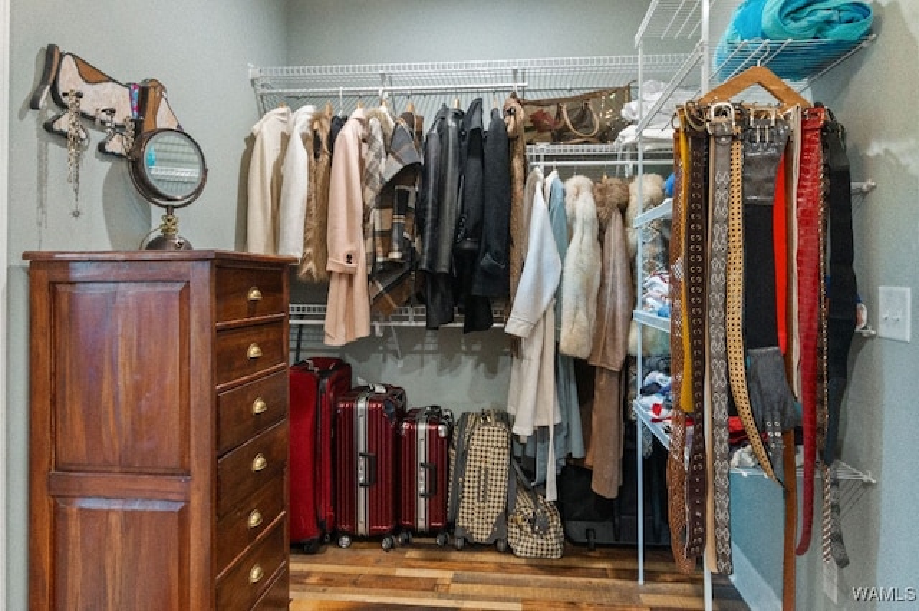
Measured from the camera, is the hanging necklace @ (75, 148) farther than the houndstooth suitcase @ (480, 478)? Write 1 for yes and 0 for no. 0
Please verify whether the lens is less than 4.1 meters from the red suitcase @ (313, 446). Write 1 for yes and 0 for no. 1
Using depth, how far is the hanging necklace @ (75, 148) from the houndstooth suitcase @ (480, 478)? 1.80 meters
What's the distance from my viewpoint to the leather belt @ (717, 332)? 1.57 meters
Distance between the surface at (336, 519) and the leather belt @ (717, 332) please 1.78 meters
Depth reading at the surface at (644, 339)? 2.42 meters
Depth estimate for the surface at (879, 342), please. 1.62 meters
